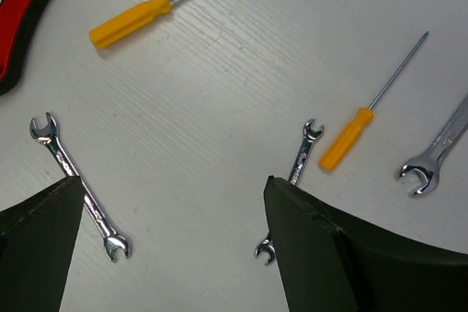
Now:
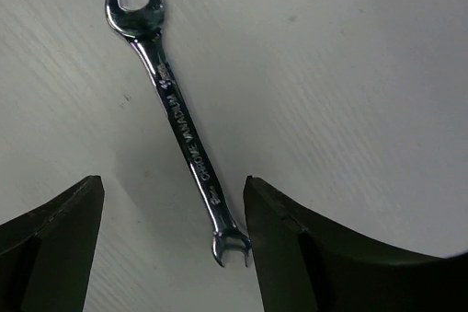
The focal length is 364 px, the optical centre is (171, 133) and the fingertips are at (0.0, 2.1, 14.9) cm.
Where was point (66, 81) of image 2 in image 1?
[16, 170]
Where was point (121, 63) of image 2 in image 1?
[42, 156]
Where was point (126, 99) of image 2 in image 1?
[47, 173]
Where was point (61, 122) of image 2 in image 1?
[8, 188]
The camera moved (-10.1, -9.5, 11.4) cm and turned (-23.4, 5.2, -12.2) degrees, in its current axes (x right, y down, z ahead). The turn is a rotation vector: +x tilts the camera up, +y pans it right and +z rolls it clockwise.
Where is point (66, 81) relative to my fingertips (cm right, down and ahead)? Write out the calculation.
Same point in image 1: (16, 170)
Lens distortion: small
With the camera's turn undone = (16, 170) rotated by (23.4, -5.2, 12.2) degrees = (-24, -26)
Disparity in y = -26 - 81 = -107 px
Pixels from centre = -26 - 133 = -159 px
Depth = (focal length * move down - pixels from centre * move ahead) / disparity = (364 * (-9.5) - (-159) * 11.4) / (-107) = (-3458 - (-1812.6)) / (-107) = -1645.4 / (-107) = 15.4 cm
Right of the camera = (x - centre x) * depth / focal length = (66 - 171) * 15.4 / 364 = -4.4 cm
Down from the camera = (y - centre y) * depth / focal length = (81 - 133) * 15.4 / 364 = -2.2 cm
From the fingertips = (right, down, depth) - fingertips = (-4.4, -2.2, 15.4) - (0.0, 2.1, 14.9) = (-4.4, -4.3, 0.5) cm
Between the fingers? no
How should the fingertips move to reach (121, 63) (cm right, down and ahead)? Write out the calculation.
Same point in image 1: (42, 156)
Lens distortion: small
With the camera's turn undone = (42, 156) rotated by (23.4, -5.2, 12.2) degrees = (6, -35)
Disparity in x = 6 - 121 = -115 px
Pixels from centre = 6 - 171 = -165 px
Depth = (focal length * move right - pixels from centre * move ahead) / disparity = (364 * (-10.1) - (-165) * 11.4) / (-115) = (-3676.4 - (-1881)) / (-115) = -1795.4 / (-115) = 15.6 cm
Right of the camera = (x - centre x) * depth / focal length = (121 - 171) * 15.6 / 364 = -2.1 cm
Down from the camera = (y - centre y) * depth / focal length = (63 - 133) * 15.6 / 364 = -3.0 cm
From the fingertips = (right, down, depth) - fingertips = (-2.1, -3.0, 15.6) - (0.0, 2.1, 14.9) = (-2.1, -5.1, 0.7) cm
Between the fingers? no
